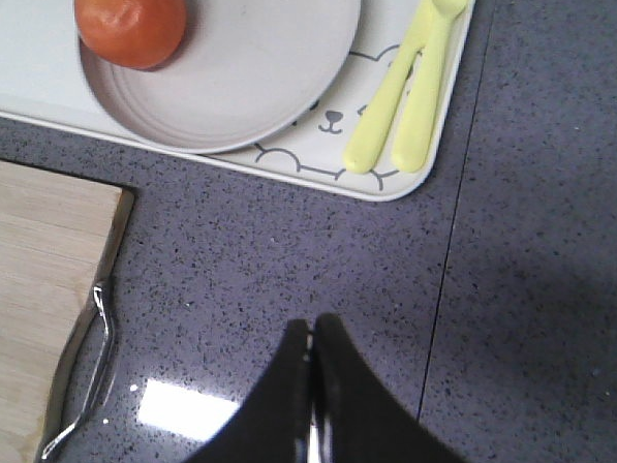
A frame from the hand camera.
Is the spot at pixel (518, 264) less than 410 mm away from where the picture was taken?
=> Yes
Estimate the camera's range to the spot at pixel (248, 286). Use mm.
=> The spot at pixel (248, 286) sits about 330 mm away.
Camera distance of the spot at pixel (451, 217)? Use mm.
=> It's roughly 316 mm from the lens.
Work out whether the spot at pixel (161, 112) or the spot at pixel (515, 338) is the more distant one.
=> The spot at pixel (161, 112) is deeper.
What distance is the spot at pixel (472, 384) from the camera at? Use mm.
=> It's 295 mm away.
